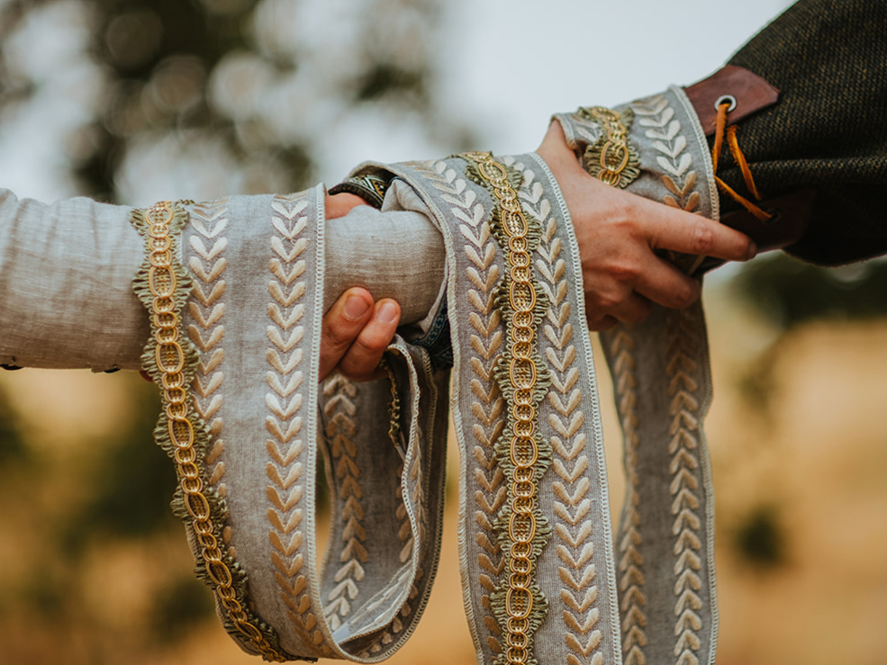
1. gripper aperture needed for the woven gold scroll trim @ (189, 429) in mm? Just the number.
21
